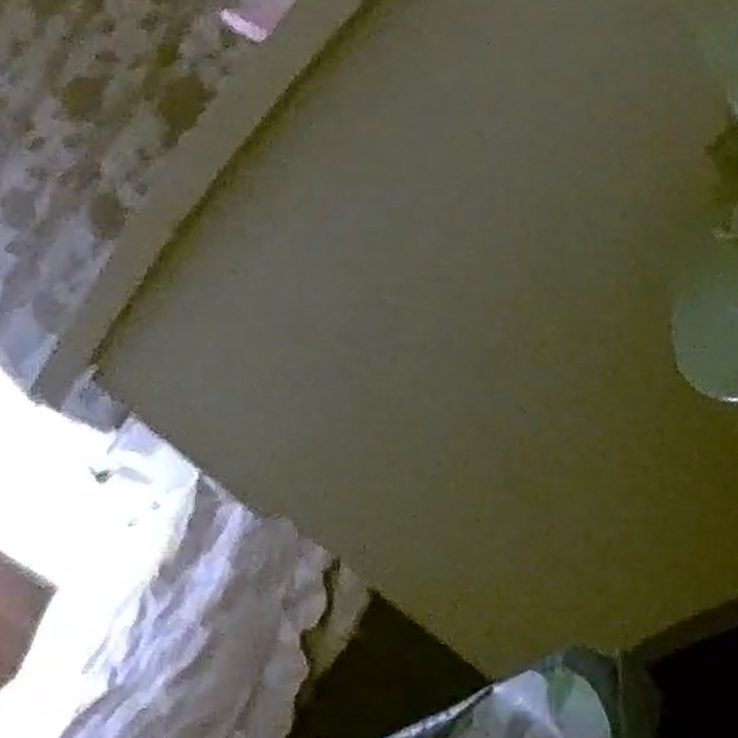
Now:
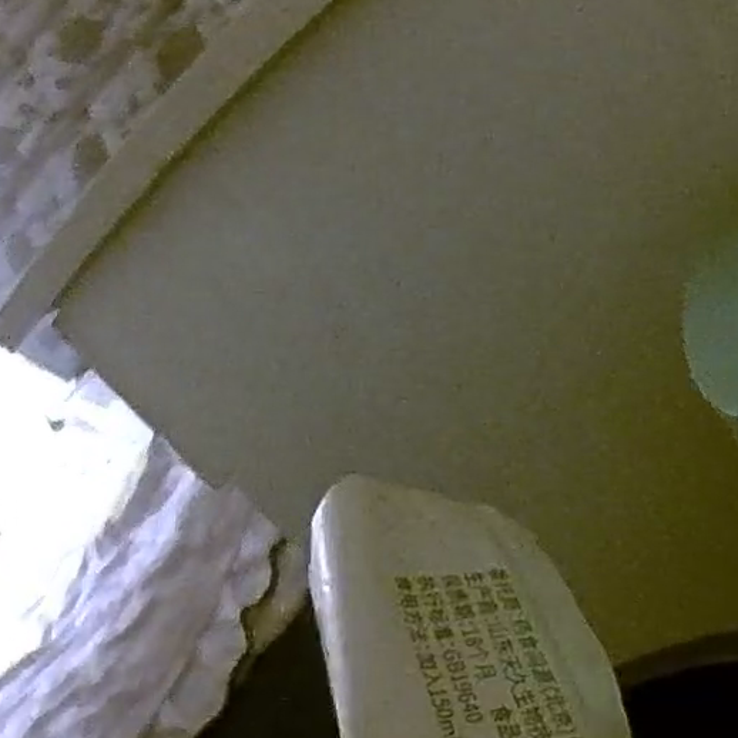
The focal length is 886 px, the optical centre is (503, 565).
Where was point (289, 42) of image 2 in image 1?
[289, 89]
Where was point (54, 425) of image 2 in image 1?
[100, 476]
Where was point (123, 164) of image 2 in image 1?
[146, 220]
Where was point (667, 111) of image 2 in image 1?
[642, 121]
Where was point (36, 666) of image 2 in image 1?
[104, 711]
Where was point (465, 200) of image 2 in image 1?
[466, 224]
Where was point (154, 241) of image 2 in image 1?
[181, 292]
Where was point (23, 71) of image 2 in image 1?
[29, 136]
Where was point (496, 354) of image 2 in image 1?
[513, 364]
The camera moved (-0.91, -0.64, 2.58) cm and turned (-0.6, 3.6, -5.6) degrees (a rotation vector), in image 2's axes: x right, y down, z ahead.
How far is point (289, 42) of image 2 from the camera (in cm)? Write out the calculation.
In image 1: (289, 89)
Lens distortion: too large to triangulate
Estimated depth: about 32.0 cm
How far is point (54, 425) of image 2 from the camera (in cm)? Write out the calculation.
In image 1: (100, 476)
Lens distortion: too large to triangulate
Estimated depth: about 220.5 cm
